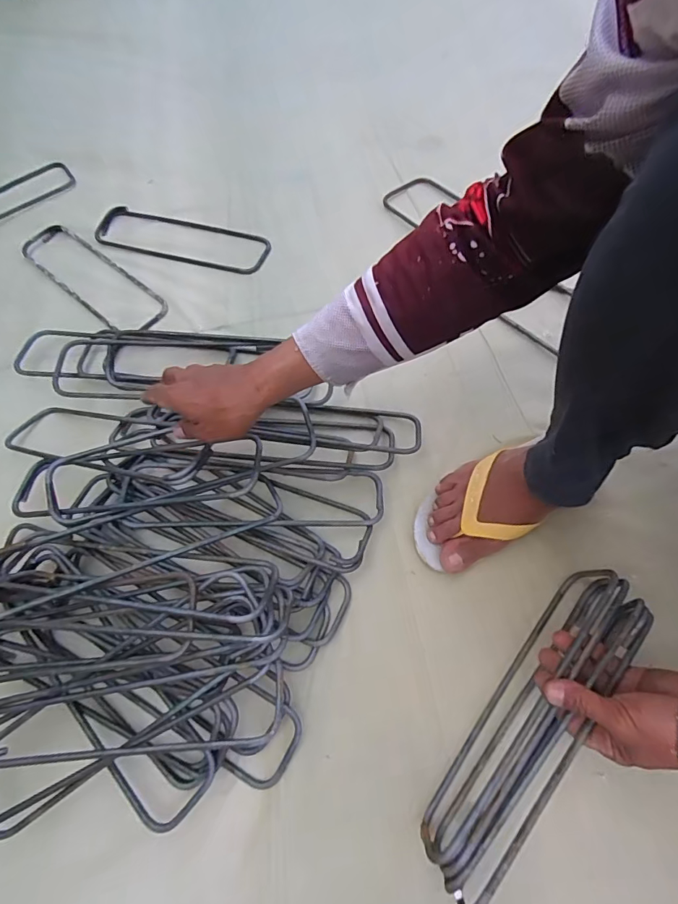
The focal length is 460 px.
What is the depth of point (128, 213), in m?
0.73
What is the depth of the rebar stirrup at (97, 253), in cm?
71.8
